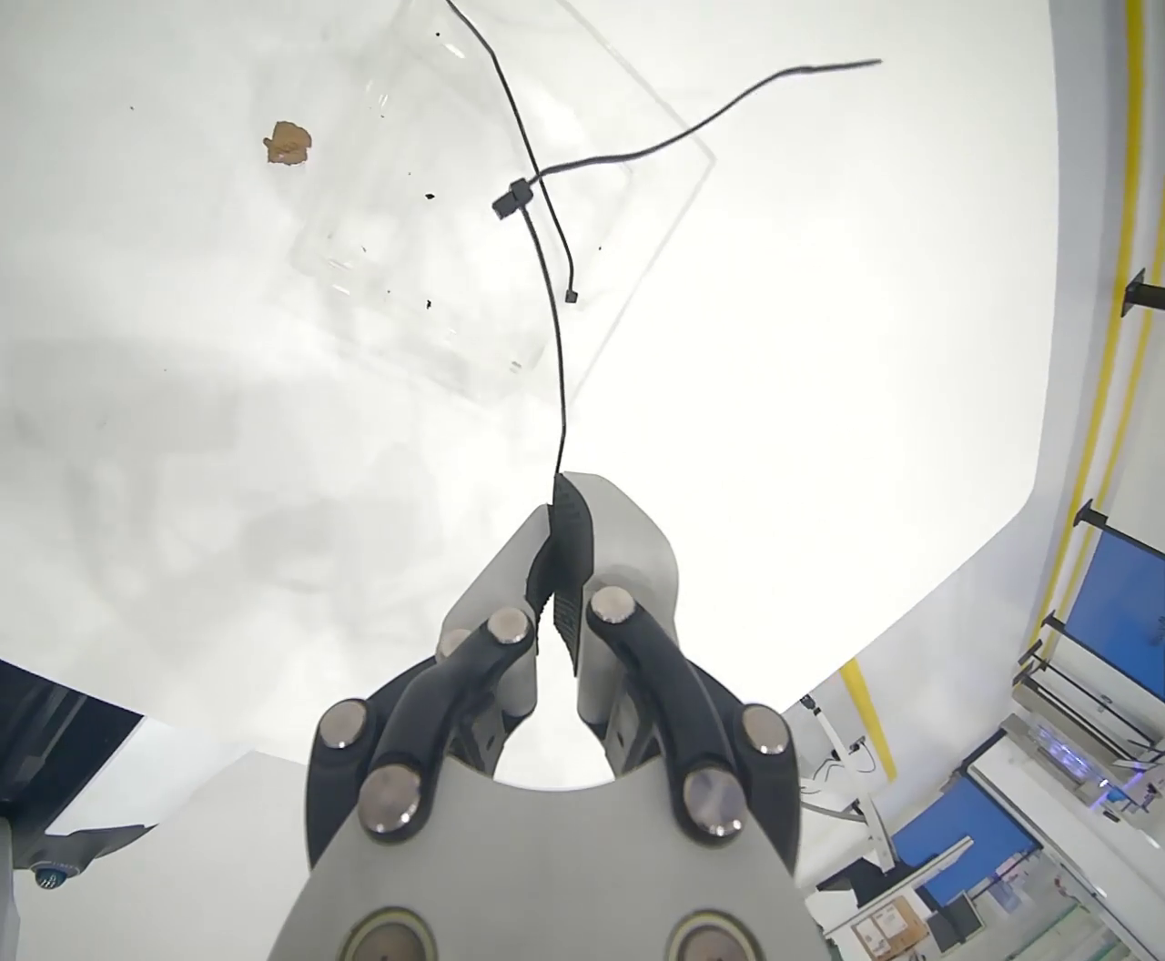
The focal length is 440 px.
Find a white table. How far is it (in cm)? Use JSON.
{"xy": [818, 364], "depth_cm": 25.8}
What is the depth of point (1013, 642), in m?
3.155
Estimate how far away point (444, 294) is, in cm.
17.3
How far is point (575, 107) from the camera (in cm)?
16.0
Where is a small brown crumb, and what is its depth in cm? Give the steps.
Position in the image: (290, 141)
Edge pixels: (263, 140), (311, 147)
Size in the image = √((311 - 263)² + (147 - 140)²) = 49 px
Actual size ≈ 1.4 cm
Distance from the camera = focal length × actual size / size in the image = 440 × 1.4 / 49 = 12.6 cm
